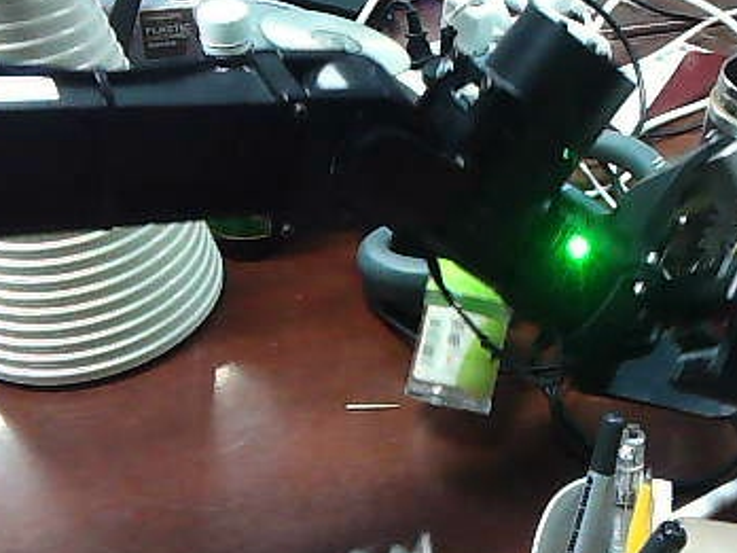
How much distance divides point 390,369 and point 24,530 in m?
0.212

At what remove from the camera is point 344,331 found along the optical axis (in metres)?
0.621

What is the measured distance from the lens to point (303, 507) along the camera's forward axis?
51.9 cm

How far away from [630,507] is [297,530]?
0.191m

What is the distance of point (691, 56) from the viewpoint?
84.9 centimetres

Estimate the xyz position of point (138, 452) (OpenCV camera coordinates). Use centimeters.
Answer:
(-12.5, 9.6, 55.3)

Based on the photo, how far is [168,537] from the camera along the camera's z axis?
0.510 meters

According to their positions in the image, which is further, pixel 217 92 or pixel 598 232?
pixel 598 232

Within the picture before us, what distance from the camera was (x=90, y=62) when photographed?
1.721 feet

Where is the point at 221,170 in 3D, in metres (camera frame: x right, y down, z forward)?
(-0.053, -0.039, 0.354)

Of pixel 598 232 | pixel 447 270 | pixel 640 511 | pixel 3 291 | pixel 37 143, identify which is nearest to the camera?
pixel 37 143

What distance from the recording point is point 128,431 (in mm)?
564

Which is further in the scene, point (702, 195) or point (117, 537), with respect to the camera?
point (117, 537)

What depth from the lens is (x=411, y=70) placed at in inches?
31.83

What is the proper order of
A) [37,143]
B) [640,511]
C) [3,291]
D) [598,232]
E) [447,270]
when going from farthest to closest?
1. [3,291]
2. [447,270]
3. [598,232]
4. [640,511]
5. [37,143]

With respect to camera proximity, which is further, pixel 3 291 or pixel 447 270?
pixel 3 291

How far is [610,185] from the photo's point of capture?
0.700 metres

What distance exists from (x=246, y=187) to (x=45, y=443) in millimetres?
270

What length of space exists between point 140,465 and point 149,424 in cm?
2.8

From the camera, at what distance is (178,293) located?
60.3cm

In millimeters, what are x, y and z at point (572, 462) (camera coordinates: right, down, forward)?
(113, 102, 531)

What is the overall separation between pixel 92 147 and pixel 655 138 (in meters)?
0.571

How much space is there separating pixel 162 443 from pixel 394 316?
160 millimetres
